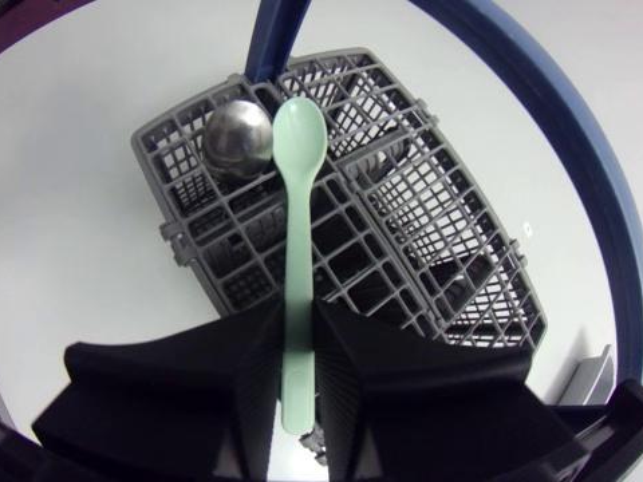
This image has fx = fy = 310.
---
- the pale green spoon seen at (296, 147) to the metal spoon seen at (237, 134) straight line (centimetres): 2.7
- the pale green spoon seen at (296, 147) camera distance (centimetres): 11.9
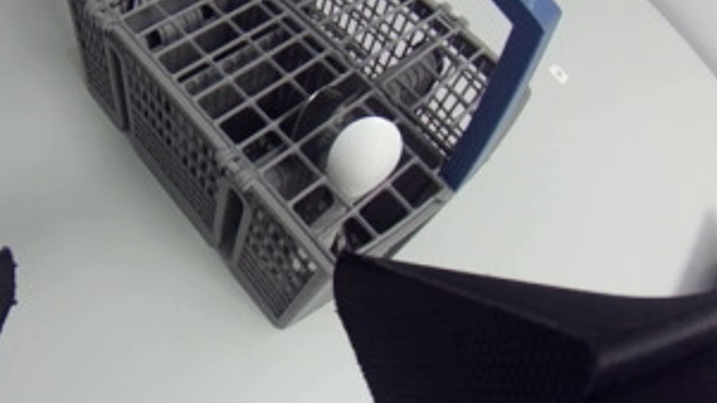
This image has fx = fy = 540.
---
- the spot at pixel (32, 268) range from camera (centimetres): 26.8
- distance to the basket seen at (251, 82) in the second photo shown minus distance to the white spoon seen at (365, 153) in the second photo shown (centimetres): 3.4
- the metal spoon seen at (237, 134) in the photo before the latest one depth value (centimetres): 10.1
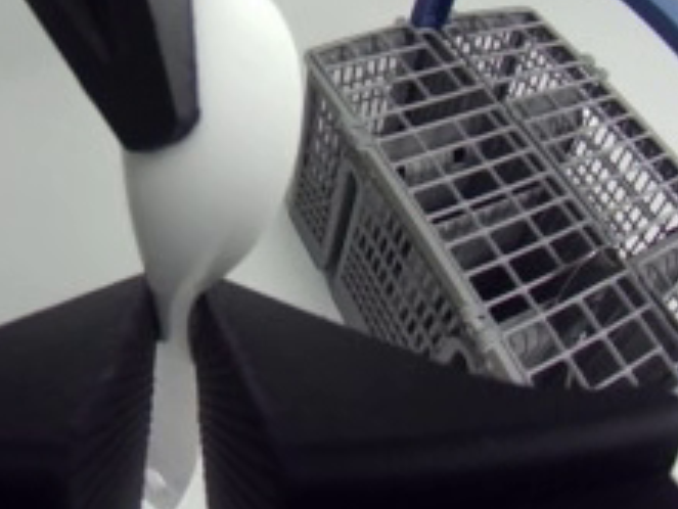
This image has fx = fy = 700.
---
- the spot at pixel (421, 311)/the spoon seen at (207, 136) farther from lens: spot at pixel (421, 311)
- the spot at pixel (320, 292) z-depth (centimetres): 38.7
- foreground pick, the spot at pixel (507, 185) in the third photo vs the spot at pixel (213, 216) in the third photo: spot at pixel (213, 216) in the third photo
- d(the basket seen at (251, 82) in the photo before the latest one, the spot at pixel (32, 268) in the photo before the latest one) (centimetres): 17.1
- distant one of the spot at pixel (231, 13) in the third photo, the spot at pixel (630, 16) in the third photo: spot at pixel (630, 16) in the third photo
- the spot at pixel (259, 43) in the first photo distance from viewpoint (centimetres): 10.6
